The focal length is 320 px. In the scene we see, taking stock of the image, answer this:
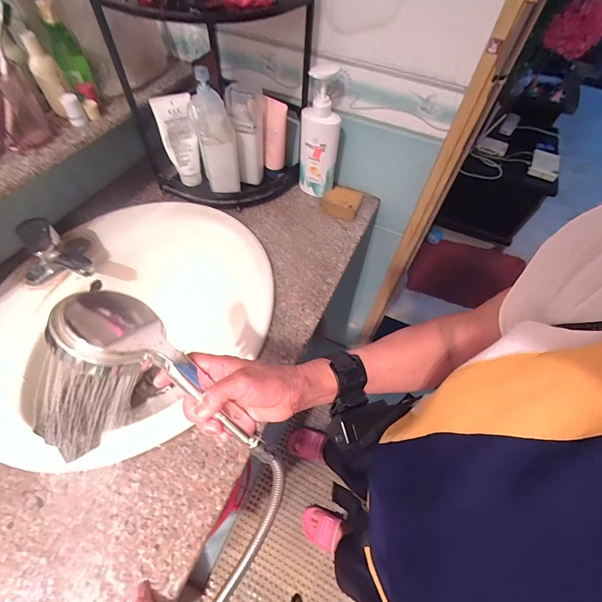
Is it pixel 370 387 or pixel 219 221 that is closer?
pixel 370 387

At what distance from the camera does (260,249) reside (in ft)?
2.17

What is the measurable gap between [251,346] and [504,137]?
168.6 cm

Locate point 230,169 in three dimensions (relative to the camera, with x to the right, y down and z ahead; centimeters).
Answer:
(-15.2, -28.3, 69.1)

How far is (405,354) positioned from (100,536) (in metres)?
0.44

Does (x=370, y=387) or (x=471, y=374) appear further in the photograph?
(x=370, y=387)

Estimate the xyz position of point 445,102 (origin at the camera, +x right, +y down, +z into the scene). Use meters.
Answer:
(0.266, -0.367, 0.594)

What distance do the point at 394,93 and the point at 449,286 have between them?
111.5cm

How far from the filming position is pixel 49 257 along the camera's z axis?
576 mm

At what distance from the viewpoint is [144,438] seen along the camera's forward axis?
45.7 centimetres

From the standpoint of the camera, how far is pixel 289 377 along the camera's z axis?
31.8 centimetres

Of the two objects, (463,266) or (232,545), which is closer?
(232,545)

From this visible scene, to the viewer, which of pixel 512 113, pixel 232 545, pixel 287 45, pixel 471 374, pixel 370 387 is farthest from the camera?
pixel 512 113

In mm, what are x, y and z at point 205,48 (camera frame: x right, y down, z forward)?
(-207, -547, 698)

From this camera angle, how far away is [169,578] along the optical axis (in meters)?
0.39

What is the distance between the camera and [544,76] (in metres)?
1.47

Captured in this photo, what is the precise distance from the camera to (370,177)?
0.81 metres

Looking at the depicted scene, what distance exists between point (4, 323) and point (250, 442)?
1.659 feet

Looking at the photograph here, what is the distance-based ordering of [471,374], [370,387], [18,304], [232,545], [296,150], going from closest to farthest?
[471,374] < [370,387] < [18,304] < [296,150] < [232,545]

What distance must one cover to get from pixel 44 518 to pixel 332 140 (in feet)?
2.53

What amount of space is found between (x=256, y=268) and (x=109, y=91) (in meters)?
0.45

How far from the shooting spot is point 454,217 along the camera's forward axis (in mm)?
1591

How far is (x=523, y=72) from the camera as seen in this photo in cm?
136.6
